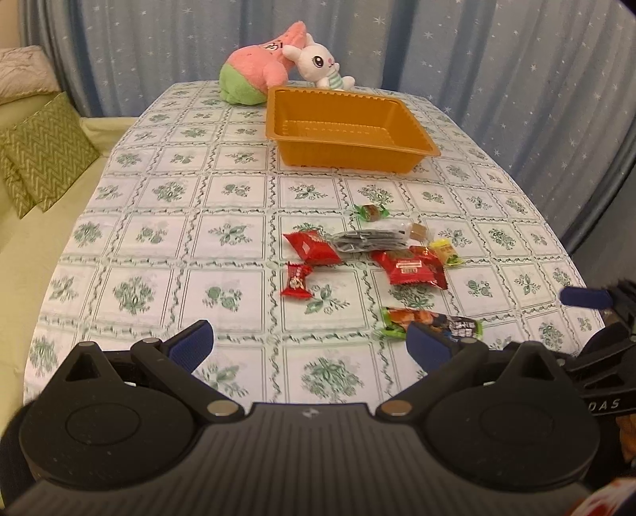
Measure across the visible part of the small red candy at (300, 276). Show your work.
Actual size ~ 3.6 cm
Endpoints: (296, 298), (303, 264)
Size in pixels = sqrt((303 - 296)**2 + (298 - 264)**2) = 35 px
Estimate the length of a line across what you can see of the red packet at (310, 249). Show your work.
Actual size ~ 3.1 cm
Endpoints: (301, 258), (323, 239)
Size in pixels = sqrt((323 - 301)**2 + (258 - 239)**2) = 29 px
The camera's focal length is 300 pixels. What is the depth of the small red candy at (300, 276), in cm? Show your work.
Depth = focal length * actual size / size in pixels = 300 * 3.6 / 35 = 30.9 cm
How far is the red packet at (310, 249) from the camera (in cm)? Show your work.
Depth = focal length * actual size / size in pixels = 300 * 3.1 / 29 = 32.1 cm
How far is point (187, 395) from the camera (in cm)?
6.4
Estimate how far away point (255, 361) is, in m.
0.25
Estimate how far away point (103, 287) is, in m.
0.27
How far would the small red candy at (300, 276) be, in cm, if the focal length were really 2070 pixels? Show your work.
Depth = focal length * actual size / size in pixels = 2070 * 3.6 / 35 = 212.9 cm
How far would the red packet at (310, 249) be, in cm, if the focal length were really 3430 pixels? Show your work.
Depth = focal length * actual size / size in pixels = 3430 * 3.1 / 29 = 366.7 cm
